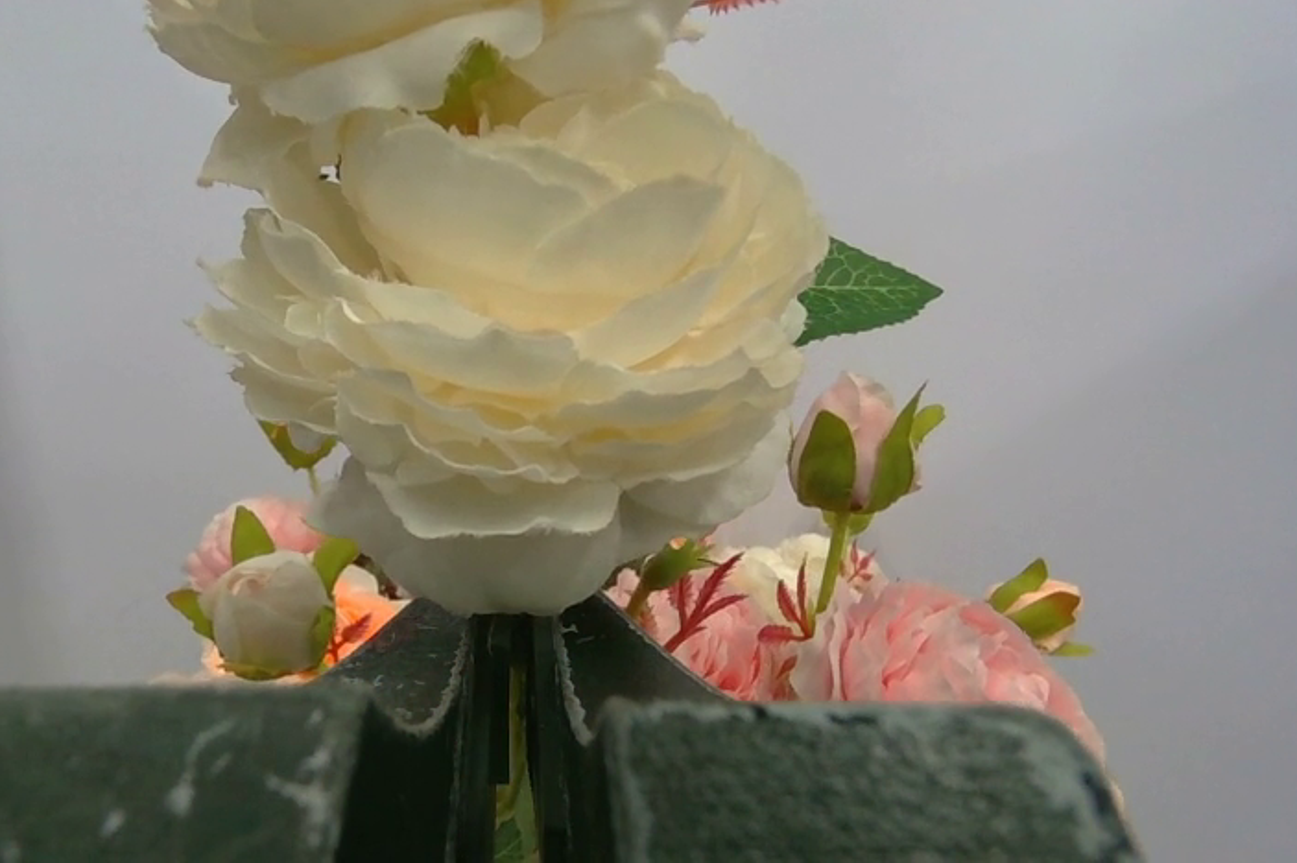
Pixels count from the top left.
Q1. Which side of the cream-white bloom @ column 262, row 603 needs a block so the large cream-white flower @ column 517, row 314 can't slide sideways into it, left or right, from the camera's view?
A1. right

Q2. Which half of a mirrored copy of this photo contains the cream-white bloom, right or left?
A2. right

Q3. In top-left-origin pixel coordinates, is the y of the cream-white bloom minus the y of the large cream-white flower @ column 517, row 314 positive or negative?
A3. positive

